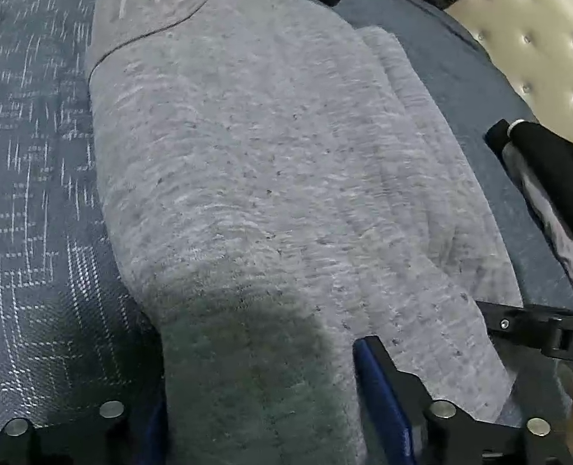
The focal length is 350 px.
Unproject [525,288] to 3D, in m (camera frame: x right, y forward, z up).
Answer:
(0.237, 0.275, -0.053)

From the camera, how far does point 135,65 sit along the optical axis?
0.380 feet

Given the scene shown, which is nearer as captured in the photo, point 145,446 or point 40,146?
point 145,446

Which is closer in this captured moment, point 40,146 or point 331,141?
point 40,146

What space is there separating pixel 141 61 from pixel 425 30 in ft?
2.182

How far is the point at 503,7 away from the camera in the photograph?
624 millimetres

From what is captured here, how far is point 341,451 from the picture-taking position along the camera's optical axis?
0.076 metres

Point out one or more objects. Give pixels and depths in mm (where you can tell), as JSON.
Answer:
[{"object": "headboard", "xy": [572, 52]}, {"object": "grey sweater", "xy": [252, 181], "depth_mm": 116}, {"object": "collar", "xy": [146, 2], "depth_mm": 133}]

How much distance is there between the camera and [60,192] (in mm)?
114

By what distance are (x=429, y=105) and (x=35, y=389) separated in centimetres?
27.5

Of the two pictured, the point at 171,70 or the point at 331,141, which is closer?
the point at 171,70

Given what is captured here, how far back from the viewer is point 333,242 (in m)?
0.127

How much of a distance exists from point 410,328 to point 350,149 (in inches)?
3.66

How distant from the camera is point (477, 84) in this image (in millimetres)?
537

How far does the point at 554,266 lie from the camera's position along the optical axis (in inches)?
13.28

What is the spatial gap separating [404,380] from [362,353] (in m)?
0.018

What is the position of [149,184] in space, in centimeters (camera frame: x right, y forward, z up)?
(-4.0, 9.3, 1.4)

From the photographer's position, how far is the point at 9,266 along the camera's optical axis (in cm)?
9.2
